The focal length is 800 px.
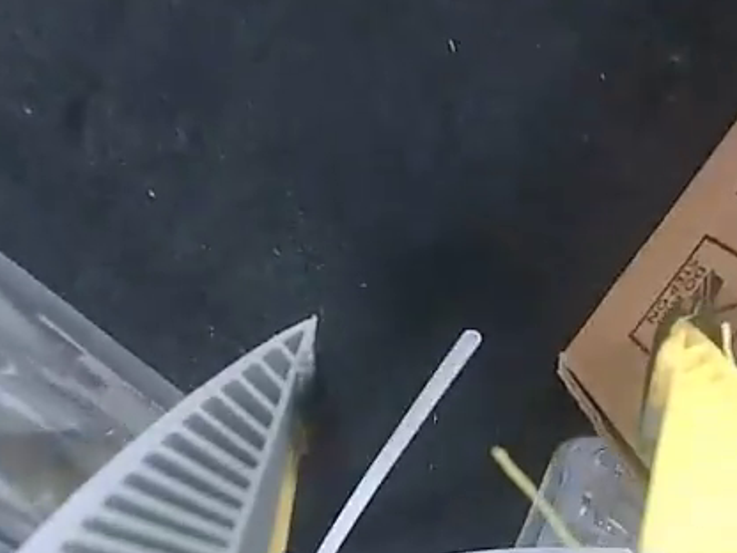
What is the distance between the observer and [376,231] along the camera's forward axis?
0.144 metres

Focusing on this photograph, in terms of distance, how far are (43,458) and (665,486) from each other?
109mm

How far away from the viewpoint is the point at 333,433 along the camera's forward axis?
15.6cm

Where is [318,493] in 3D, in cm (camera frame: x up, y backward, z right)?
(-4.2, -16.0, -1.0)

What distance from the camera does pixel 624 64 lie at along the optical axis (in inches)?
5.43

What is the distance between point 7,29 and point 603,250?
0.108 m

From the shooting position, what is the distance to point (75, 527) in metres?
0.087

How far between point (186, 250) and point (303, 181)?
24mm

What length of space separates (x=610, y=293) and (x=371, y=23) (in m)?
0.067

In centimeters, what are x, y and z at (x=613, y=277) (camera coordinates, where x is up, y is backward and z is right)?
(0.0, -15.1, 4.7)

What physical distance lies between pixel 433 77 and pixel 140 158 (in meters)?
0.051

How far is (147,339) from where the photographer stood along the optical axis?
0.481ft

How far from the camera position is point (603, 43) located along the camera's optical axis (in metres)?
0.137

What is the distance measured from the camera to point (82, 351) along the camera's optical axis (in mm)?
145

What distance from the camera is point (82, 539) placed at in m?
0.086

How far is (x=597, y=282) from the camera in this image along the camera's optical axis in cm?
15.1

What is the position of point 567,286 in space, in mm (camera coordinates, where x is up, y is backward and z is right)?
(-2, -150, 38)

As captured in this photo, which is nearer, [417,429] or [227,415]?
[227,415]

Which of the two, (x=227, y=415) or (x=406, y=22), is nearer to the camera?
(x=227, y=415)

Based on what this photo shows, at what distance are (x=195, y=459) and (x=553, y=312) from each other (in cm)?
7.8

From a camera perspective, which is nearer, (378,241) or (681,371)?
(681,371)
